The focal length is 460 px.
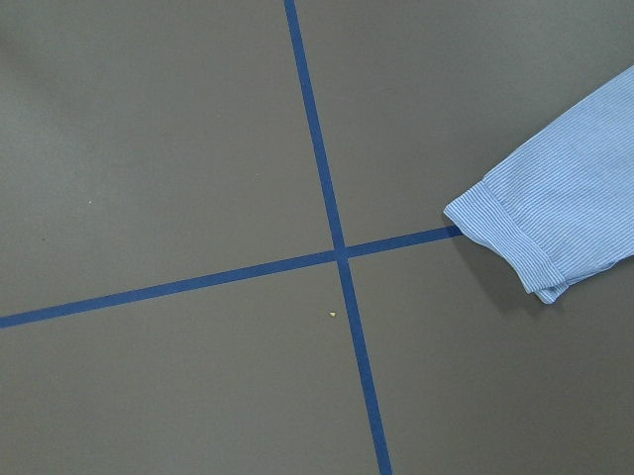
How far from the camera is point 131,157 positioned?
43.7 cm

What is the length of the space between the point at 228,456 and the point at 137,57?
1.254 ft

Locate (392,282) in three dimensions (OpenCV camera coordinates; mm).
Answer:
(65, 37, 401)

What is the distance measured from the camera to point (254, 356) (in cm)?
39.9

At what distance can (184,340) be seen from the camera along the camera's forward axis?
0.406 meters

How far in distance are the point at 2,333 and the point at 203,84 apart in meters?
0.296

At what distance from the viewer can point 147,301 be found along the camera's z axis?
0.414 meters

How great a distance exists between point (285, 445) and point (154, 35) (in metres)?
0.406

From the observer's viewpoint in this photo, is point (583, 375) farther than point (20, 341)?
No

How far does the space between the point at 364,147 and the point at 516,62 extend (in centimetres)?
16.1

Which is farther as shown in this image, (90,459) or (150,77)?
(150,77)

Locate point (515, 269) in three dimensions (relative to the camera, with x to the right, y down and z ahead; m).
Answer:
(0.163, 0.024, 0.378)

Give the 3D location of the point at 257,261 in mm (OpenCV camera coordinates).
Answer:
(-54, 19, 412)

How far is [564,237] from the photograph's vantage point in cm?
38.9

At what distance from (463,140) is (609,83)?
0.461 ft

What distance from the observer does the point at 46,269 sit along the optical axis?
42.6 centimetres

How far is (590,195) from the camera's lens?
40.0 centimetres

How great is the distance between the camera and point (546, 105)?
41.5 centimetres

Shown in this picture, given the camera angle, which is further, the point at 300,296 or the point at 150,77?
the point at 150,77

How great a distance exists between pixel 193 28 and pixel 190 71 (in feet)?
0.152

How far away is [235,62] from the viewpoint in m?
0.445
